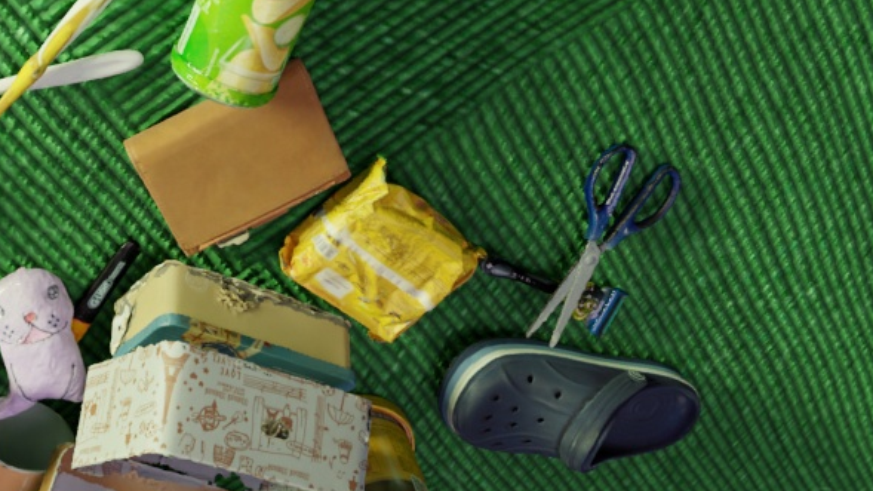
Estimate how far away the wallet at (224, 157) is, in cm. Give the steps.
Edges: (153, 201), (326, 116)
Real size across the view ≈ 13.2 cm
Size in the image = √((326 - 153)² + (201 - 116)²) = 193 px
Focal length ≈ 1360 px
Depth = focal length × real size / size in the image = 1360 × 13.2 / 193 = 93.0 cm
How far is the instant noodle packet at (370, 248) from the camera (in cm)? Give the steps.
Edges: (321, 205), (433, 309)
Real size across the view ≈ 11.2 cm
Size in the image = √((433 - 321)² + (309 - 205)²) = 153 px
Depth = focal length × real size / size in the image = 1360 × 11.2 / 153 = 99.6 cm
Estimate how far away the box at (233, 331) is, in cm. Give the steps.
Edges: (115, 302), (350, 339)
Real size across the view ≈ 17.4 cm
Size in the image = √((350 - 115)² + (339 - 302)²) = 238 px
Depth = focal length × real size / size in the image = 1360 × 17.4 / 238 = 99.4 cm
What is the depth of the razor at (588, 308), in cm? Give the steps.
Edges: (488, 256), (608, 326)
Real size across the view ≈ 10.9 cm
Size in the image = √((608 - 488)² + (326 - 256)²) = 139 px
Depth = focal length × real size / size in the image = 1360 × 10.9 / 139 = 106.6 cm
